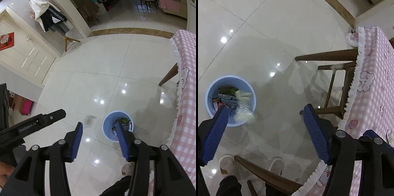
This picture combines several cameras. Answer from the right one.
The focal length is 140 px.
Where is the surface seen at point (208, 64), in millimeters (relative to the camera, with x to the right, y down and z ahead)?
(-549, -199, 741)

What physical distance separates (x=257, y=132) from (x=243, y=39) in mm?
660

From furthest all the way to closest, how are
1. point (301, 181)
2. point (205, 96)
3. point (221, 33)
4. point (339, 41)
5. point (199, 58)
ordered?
point (339, 41), point (301, 181), point (221, 33), point (199, 58), point (205, 96)

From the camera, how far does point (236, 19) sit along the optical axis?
840 mm

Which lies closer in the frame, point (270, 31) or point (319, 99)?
point (270, 31)

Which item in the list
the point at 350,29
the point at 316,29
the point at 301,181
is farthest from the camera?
the point at 350,29

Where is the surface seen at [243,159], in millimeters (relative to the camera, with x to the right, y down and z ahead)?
(-295, 392, 752)

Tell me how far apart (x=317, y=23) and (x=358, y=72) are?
3.398 feet

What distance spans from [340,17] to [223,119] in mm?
1868

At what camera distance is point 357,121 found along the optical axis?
360 millimetres

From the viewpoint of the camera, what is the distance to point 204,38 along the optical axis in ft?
2.361

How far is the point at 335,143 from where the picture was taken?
82mm

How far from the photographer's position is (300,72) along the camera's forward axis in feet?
3.615

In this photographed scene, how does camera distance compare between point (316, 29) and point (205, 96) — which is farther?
point (316, 29)

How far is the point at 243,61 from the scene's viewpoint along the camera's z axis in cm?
86.5

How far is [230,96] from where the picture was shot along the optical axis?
2.466ft

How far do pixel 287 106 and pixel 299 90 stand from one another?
15.9 cm

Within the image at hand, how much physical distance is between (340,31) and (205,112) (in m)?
1.574

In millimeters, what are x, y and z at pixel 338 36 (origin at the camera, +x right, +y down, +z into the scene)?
(513, -657, 1426)

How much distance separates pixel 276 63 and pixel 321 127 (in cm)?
95.7

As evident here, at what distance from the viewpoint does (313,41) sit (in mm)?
1207

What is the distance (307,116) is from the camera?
0.116m

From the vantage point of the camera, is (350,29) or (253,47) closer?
(253,47)
